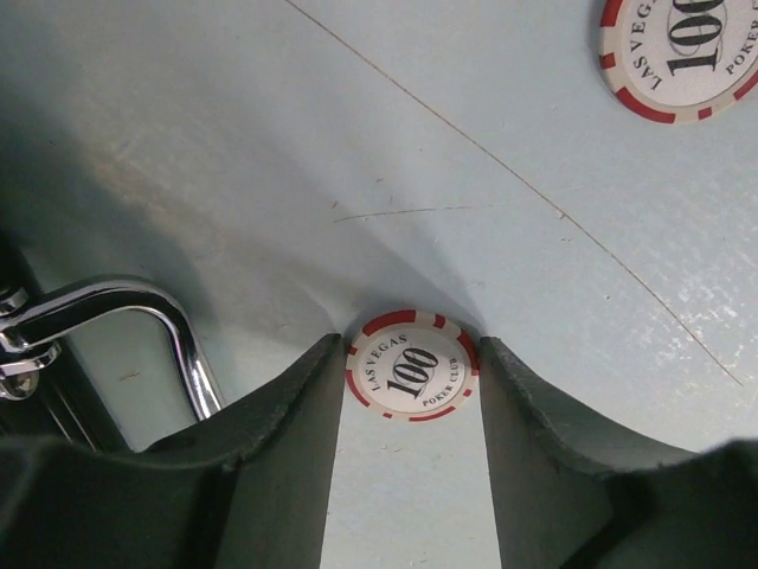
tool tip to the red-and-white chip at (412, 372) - 0.9 cm.
